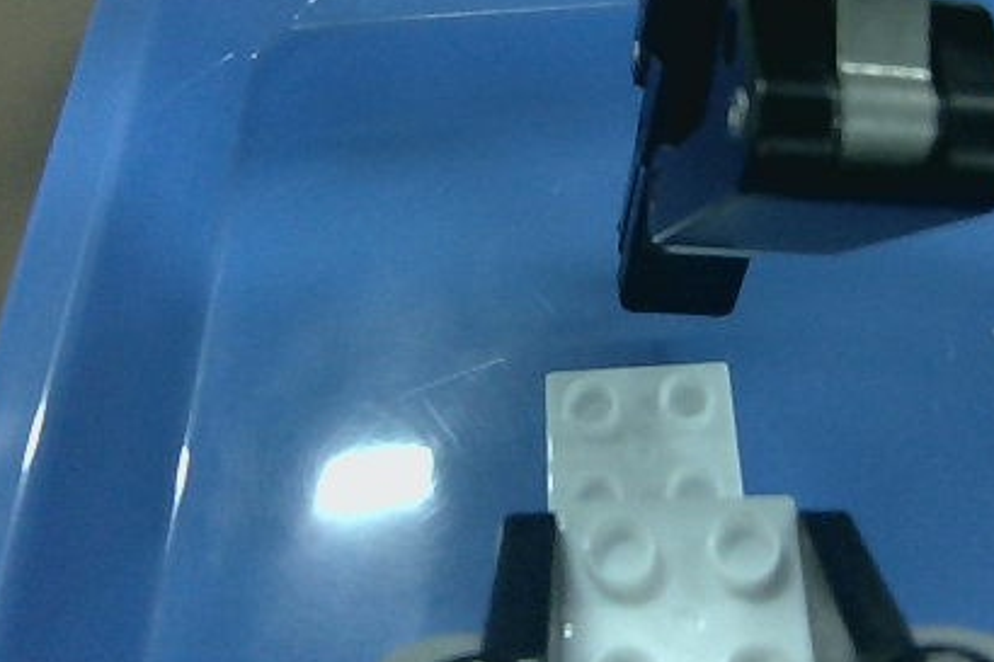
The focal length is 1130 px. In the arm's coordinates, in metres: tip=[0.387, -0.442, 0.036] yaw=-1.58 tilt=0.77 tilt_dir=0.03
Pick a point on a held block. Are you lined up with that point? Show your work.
Held block: pixel (687, 602)
Spot straight below the gripper: (677, 583)
Offset right in the image ≈ 0.000 m
Offset up in the image ≈ -0.008 m
Image right, in the arm's axes = (cos(yaw), sin(yaw)) = (cos(-1.58), sin(-1.58)) = (-0.009, -1.000)
Image up, in the arm's axes = (-sin(yaw), cos(yaw)) = (1.000, -0.009)
Move = offset right × image right + offset up × image up = 0.000 × (-0.009, -1.000) + (-0.008) × (1.000, -0.009) = (-0.008, 0.000) m
Goal = tip + move = (0.387, -0.442) + (-0.008, 0.000) = (0.379, -0.442) m
Distance to move = √((-0.008)² + 0.000²) = 0.008 m
Lined up (within 0.02 m)? 0.008 < 0.02, so yes
